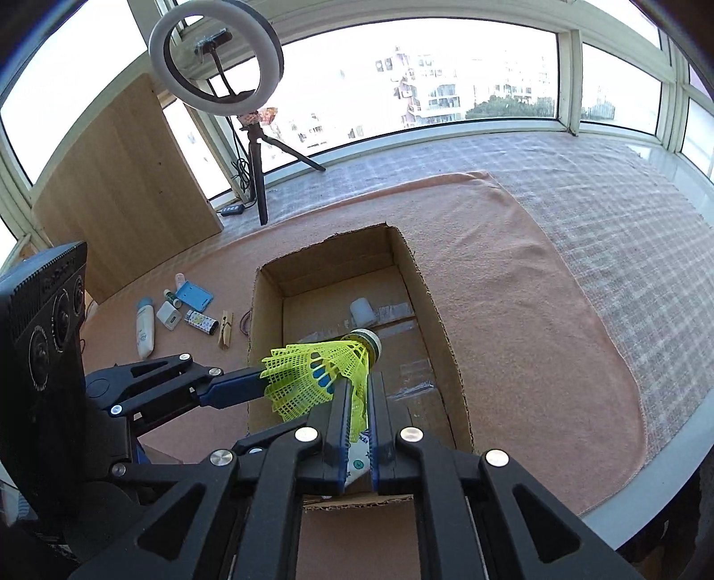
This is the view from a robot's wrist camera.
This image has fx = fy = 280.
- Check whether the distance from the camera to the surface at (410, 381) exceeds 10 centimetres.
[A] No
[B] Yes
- B
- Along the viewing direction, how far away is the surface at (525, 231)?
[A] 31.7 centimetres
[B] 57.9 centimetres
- A
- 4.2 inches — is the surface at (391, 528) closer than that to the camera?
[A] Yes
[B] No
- B
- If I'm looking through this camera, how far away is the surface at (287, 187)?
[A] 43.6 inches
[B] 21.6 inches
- B
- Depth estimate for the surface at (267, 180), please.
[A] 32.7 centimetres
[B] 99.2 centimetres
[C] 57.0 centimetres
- C
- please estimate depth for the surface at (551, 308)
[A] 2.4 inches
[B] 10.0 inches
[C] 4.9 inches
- B
